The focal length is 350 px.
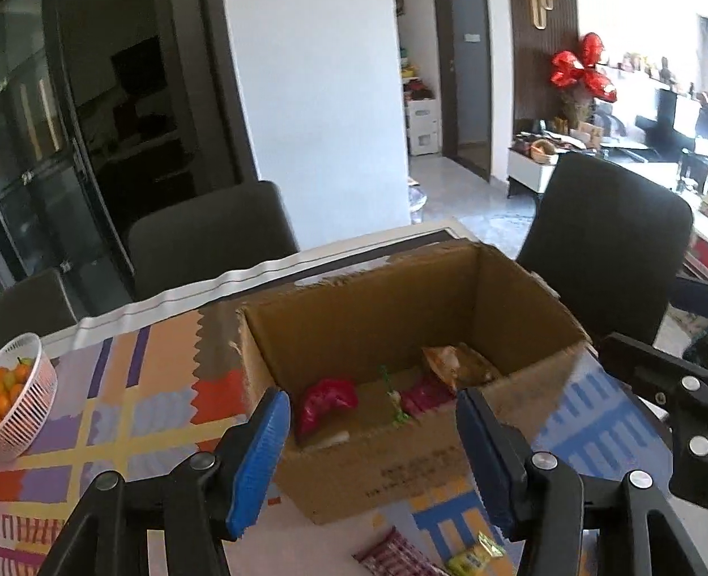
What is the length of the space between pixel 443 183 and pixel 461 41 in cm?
158.8

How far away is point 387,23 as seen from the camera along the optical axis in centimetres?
102.3

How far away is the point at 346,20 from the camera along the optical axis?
0.991m

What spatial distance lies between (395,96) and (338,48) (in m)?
0.299

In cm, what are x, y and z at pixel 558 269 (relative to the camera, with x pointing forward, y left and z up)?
(71.8, -47.8, 4.8)

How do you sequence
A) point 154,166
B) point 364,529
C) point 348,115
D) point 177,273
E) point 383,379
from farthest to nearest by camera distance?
point 154,166 > point 348,115 > point 177,273 > point 383,379 > point 364,529

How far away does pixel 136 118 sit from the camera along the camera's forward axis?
8.795 ft

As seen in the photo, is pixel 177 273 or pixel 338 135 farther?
pixel 338 135

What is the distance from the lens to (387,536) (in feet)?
0.792

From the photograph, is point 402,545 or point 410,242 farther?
point 410,242

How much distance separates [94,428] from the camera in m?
0.360

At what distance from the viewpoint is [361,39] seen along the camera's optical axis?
1.048 m

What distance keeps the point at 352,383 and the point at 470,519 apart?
18.8 cm

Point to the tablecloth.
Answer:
(111,430)

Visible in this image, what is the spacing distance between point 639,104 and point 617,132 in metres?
0.417

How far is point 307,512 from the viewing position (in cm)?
22.6

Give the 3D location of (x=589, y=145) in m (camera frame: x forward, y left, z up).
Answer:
(1.990, -1.718, 1.083)

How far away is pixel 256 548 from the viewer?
0.243 metres
